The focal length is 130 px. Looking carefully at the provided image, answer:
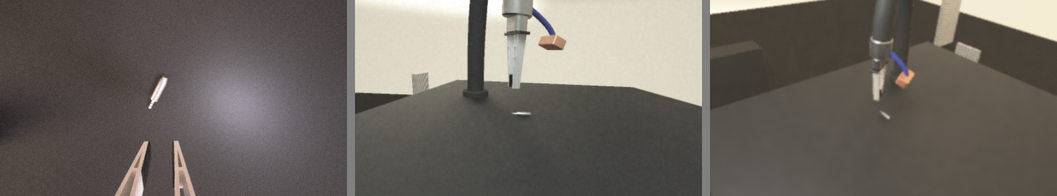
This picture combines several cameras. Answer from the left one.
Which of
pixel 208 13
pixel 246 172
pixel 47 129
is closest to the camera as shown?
pixel 208 13

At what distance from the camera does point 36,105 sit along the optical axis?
7.21 inches

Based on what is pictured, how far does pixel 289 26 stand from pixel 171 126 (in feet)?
0.604

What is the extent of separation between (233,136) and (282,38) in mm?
138

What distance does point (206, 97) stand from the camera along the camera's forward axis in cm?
17.7

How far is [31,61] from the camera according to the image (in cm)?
16.2

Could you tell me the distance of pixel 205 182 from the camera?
0.769 ft

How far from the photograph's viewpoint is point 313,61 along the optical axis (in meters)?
0.159

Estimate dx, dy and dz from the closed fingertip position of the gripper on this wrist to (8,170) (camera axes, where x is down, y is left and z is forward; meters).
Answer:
(0.081, 0.272, 0.113)

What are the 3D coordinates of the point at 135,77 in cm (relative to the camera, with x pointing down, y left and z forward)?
(-2.6, 4.8, 16.8)

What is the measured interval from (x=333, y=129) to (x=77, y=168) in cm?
40.2

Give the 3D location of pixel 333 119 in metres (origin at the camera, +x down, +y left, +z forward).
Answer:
(0.031, -0.224, 0.187)

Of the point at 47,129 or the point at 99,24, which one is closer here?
the point at 99,24

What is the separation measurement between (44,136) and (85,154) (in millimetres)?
64

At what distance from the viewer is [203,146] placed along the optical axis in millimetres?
206

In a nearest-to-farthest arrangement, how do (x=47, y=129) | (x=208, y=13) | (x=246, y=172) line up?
(x=208, y=13)
(x=47, y=129)
(x=246, y=172)

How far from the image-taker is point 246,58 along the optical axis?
0.159m

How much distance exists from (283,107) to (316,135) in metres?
0.078

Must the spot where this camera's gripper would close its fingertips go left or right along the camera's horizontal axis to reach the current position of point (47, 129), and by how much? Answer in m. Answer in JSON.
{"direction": "left", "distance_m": 0.176}

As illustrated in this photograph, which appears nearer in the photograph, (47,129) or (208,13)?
(208,13)

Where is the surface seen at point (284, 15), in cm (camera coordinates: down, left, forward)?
(-8.8, -11.9, 14.2)

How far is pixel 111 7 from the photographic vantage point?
14.1 cm

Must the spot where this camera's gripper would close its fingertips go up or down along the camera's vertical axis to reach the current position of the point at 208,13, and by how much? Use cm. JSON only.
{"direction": "up", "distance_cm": 13.5}

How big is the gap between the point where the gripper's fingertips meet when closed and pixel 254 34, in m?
0.157

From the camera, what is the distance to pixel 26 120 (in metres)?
0.192

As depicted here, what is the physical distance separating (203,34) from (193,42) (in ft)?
0.042
